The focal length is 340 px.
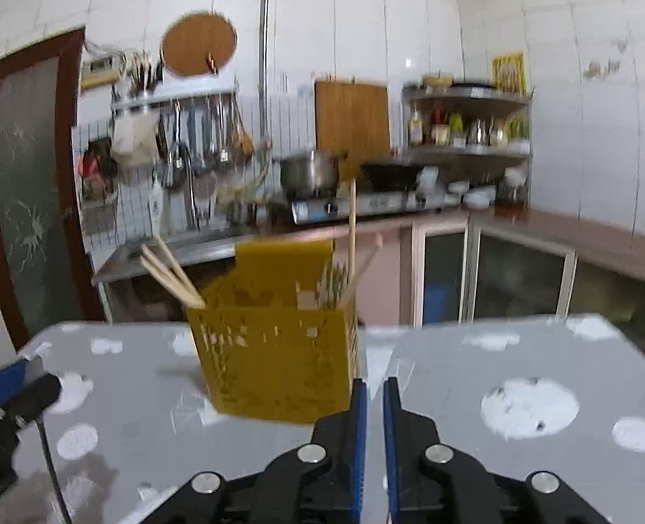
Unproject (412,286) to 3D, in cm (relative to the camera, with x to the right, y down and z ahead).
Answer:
(38.2, 10.2, 142.6)

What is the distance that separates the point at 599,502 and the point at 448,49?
2.42 metres

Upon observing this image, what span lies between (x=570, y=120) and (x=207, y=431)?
195.4 cm

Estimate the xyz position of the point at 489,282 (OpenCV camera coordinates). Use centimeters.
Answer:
(76.0, 8.1, 143.6)

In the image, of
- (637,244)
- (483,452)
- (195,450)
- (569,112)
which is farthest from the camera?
(569,112)

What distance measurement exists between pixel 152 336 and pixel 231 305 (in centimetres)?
23.1

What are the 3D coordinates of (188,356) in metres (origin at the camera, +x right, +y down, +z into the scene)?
(-0.192, 0.126, 0.445)

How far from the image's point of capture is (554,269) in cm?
108.0

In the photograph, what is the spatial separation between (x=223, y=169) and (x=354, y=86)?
817mm

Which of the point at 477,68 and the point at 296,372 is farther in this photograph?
the point at 477,68

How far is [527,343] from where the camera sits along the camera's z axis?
393 millimetres

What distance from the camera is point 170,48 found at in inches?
50.05

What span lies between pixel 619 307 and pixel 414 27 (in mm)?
1908

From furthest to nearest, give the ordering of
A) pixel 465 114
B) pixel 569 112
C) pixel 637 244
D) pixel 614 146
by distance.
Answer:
1. pixel 465 114
2. pixel 569 112
3. pixel 614 146
4. pixel 637 244

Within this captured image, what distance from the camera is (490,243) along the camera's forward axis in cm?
138.5

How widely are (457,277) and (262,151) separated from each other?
1.09m

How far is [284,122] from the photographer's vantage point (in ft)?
5.27

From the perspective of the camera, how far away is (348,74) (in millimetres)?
1667

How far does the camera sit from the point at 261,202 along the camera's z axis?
5.220ft

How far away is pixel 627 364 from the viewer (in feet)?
1.00

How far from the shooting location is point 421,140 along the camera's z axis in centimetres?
182.8

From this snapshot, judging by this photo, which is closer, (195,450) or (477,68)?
(195,450)

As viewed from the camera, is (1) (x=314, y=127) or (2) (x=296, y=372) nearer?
(2) (x=296, y=372)
